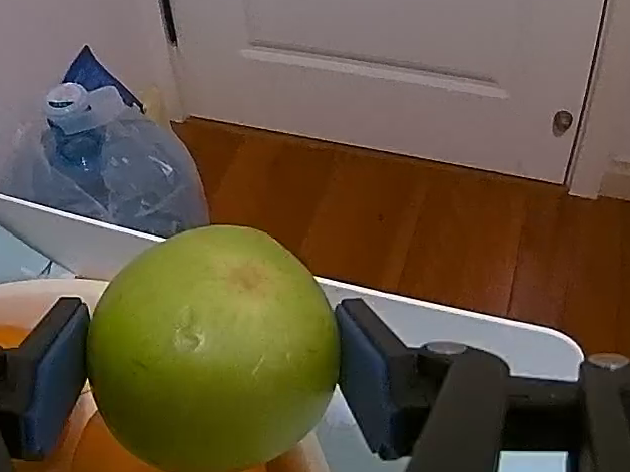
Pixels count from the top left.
Tell me if the green fruit near (214, 345) would slide into a 6.5 centimetres opening without touching the sides. (yes/no) Answer: yes
